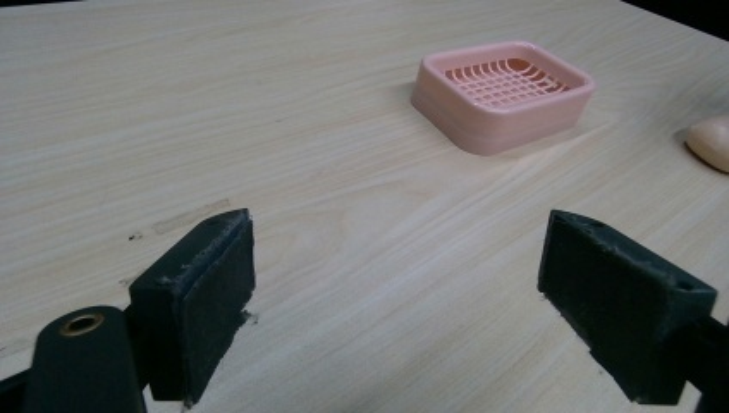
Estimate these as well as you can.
The estimated distance from the pink soap dish near [502, 95] to the tan soap bar near [707, 141] is 6.2 inches.
The breadth of the pink soap dish is about 5.1 inches.
The photo places the pink soap dish at a depth of 11.1 inches.
